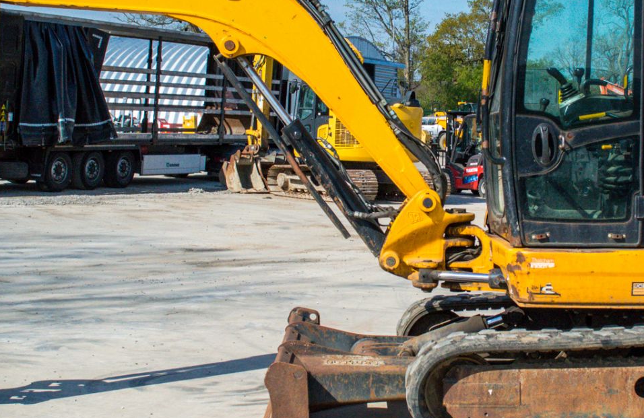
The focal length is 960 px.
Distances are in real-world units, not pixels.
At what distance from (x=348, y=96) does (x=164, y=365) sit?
8.60 ft

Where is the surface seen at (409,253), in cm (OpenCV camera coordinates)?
(54, 27, 594)

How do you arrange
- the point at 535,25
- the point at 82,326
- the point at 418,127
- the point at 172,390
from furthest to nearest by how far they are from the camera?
1. the point at 418,127
2. the point at 82,326
3. the point at 172,390
4. the point at 535,25

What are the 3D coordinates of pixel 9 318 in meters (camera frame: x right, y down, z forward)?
(-2.76, 0.96, 8.82)

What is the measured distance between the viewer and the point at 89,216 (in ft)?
55.0

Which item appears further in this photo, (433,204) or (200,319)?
(200,319)

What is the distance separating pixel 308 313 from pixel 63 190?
15.7 meters

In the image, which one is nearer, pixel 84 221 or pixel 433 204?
pixel 433 204

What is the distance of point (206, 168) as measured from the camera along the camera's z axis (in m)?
25.5

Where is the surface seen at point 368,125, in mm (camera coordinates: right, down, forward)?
(293, -522, 5962)

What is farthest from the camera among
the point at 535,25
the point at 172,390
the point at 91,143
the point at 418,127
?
the point at 91,143

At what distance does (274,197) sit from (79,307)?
1223 centimetres

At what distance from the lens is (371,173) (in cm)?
1958

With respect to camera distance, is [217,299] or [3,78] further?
[217,299]

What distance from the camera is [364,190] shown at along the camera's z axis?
17929mm

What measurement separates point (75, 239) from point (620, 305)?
398 inches

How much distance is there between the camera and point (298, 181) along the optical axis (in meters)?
21.1

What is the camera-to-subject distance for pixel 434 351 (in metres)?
5.19

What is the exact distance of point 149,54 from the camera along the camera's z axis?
23594mm

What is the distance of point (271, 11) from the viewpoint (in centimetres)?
586

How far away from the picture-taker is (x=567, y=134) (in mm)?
5199

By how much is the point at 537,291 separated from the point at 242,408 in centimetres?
207

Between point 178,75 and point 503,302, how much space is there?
19.2 m
